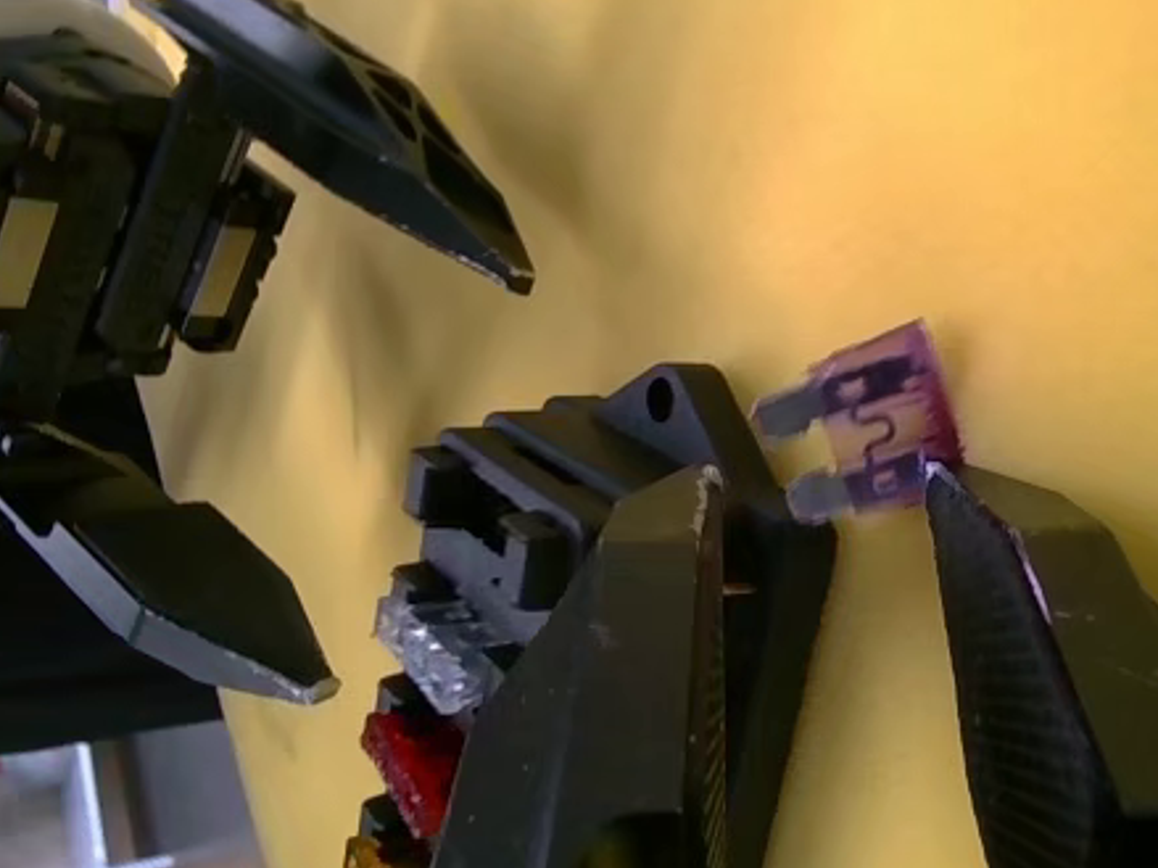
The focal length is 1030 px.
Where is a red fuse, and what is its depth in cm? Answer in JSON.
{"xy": [415, 750], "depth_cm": 13.0}
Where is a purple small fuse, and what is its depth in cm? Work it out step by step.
Location: (874, 394)
Endpoints: (832, 357), (894, 506)
Size in the image = √((894 - 832)² + (506 - 357)²) = 161 px
True size ≈ 1.6 cm
Depth = focal length · true size / size in the image = 1030 · 1.6 / 161 = 10.2 cm
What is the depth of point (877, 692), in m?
0.11
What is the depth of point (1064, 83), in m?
0.10
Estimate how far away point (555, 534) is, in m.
0.11
